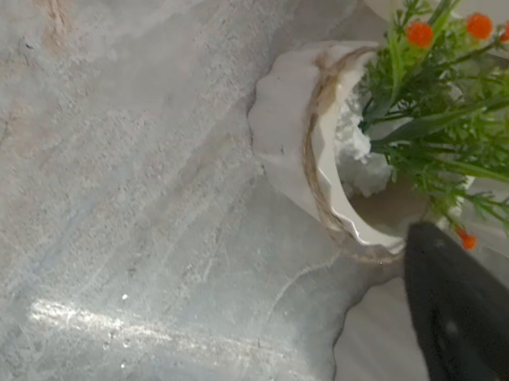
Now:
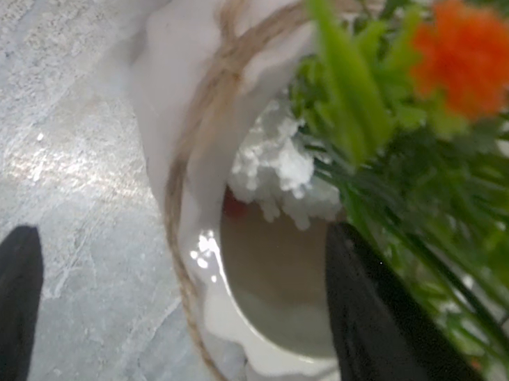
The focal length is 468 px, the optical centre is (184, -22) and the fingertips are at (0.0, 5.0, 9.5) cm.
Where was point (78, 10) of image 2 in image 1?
[217, 79]
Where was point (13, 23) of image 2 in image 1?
[182, 87]
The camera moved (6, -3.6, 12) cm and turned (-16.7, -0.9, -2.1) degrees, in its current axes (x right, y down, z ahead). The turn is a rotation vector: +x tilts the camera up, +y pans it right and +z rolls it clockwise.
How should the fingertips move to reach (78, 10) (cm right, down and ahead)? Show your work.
Same point in image 1: (217, 79)
Lens distortion: small
Without the rotation = (217, 79) rotated by (16.7, 0.9, 2.1) degrees = (223, -58)
Shift in x = 223 - 78 = 145 px
Pixels from centre = 223 - 184 = 39 px
Depth = (focal length * move right - pixels from centre * move ahead) / shift = (468 * 6 - 39 * 12) / 145 = (2808 - 468) / 145 = 2340 / 145 = 16.1 cm
Right of the camera = (x - centre x) * depth / focal length = (78 - 184) * 16.1 / 468 = -3.6 cm
Down from the camera = (y - centre y) * depth / focal length = (10 - (-22)) * 16.1 / 468 = 1.1 cm
From the fingertips = (right, down, depth) - fingertips = (-3.6, 1.1, 16.1) - (0.0, 5.0, 9.5) = (-3.6, -3.9, 6.6) cm
Is that point where the fingertips would close? no
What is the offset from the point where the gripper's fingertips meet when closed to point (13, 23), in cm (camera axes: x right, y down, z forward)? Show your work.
Same point in image 1: (182, 87)
Lens distortion: small
Without the rotation = (182, 87) rotated by (16.7, 0.9, 2.1) degrees = (188, -51)
Shift in x = 188 - 13 = 175 px
Pixels from centre = 188 - 184 = 4 px
Depth = (focal length * move right - pixels from centre * move ahead) / shift = (468 * 6 - 4 * 12) / 175 = (2808 - 48) / 175 = 2760 / 175 = 15.8 cm
Right of the camera = (x - centre x) * depth / focal length = (13 - 184) * 15.8 / 468 = -5.8 cm
Down from the camera = (y - centre y) * depth / focal length = (23 - (-22)) * 15.8 / 468 = 1.5 cm
From the fingertips = (right, down, depth) - fingertips = (-5.8, 1.5, 15.8) - (0.0, 5.0, 9.5) = (-5.8, -3.5, 6.3) cm
Is that point where the fingertips would close? no
